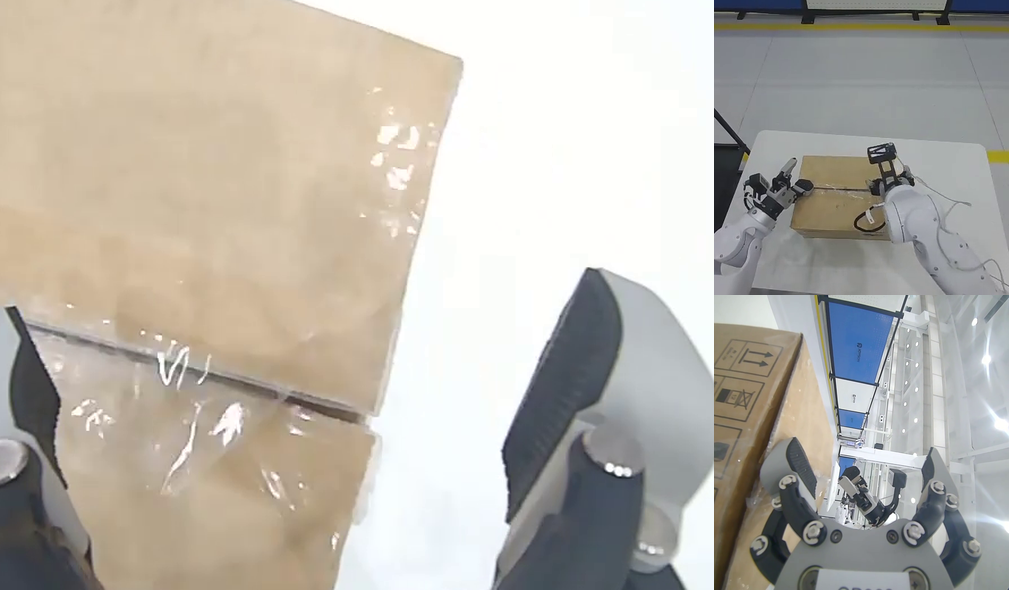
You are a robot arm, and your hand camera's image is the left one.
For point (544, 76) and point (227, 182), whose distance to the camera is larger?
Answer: point (544, 76)
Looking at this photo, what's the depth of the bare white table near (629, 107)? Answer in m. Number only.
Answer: 0.362
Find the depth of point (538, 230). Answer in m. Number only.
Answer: 0.359
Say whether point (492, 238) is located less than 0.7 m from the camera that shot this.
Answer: yes
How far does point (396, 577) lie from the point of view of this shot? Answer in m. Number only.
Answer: 0.351
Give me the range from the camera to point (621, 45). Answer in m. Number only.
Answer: 0.358
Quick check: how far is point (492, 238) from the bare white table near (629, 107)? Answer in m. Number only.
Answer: 0.131
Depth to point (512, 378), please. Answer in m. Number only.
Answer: 0.364
